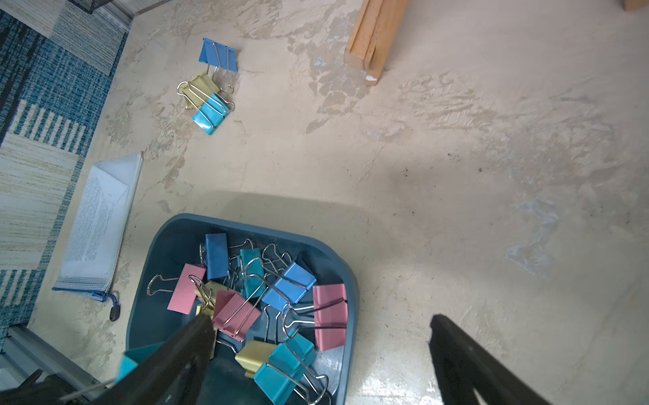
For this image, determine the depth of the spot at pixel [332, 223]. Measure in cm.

approx. 25.5 centimeters

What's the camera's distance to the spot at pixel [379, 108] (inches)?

approx. 10.4 inches

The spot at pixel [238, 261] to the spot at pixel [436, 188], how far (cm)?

approx. 23.6 centimeters

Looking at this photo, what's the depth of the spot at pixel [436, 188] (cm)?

approx. 22.1 centimeters

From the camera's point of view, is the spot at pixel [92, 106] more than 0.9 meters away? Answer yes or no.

no

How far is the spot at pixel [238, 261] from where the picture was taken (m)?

approx. 0.281 meters

